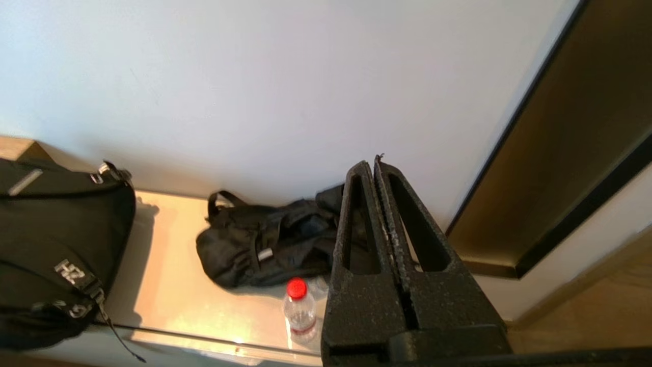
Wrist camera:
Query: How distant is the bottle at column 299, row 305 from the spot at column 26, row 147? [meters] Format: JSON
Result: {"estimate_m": 0.839}
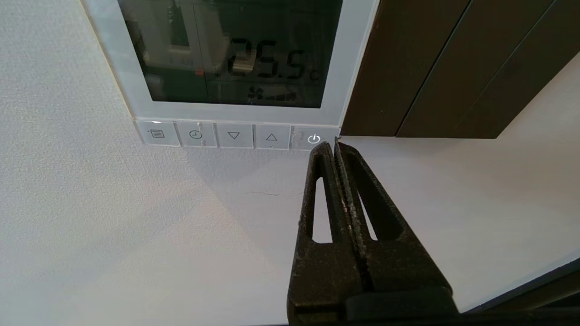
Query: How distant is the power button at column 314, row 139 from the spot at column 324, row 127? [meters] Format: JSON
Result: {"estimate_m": 0.008}
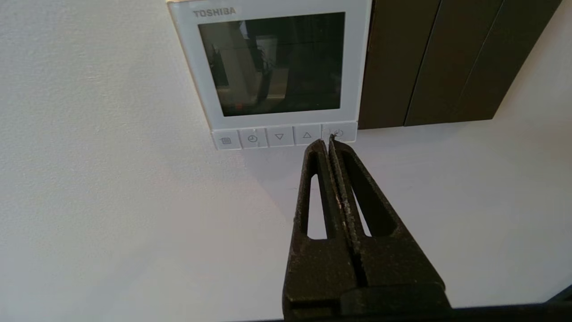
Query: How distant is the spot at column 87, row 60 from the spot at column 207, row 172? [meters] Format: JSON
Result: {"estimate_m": 0.098}
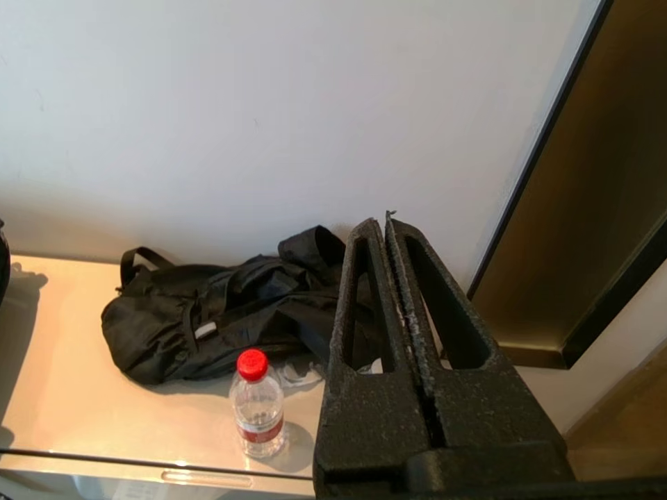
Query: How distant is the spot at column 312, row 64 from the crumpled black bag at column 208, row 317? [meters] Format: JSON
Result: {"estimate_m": 0.419}
